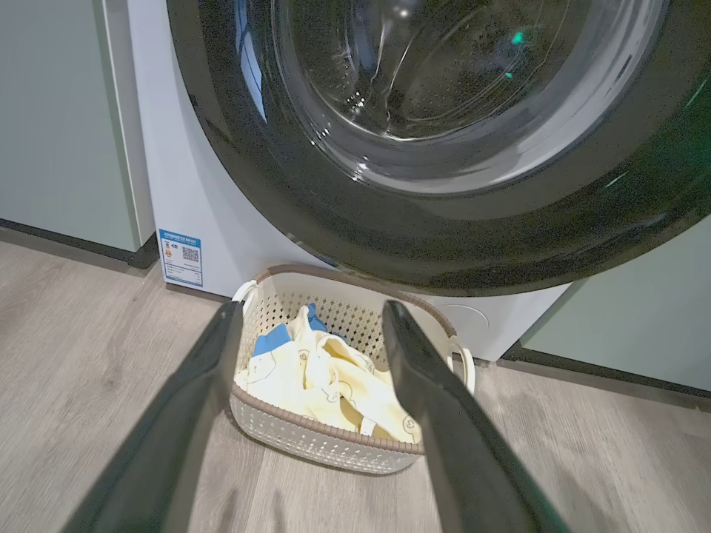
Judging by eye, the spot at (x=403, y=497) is 48.1 cm from the camera.
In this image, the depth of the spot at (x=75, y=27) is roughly 33.7 cm.
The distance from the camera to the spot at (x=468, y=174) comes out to 43.1 cm.
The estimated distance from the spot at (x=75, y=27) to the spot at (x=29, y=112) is 14.8 cm.
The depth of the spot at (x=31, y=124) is 41.4 cm.
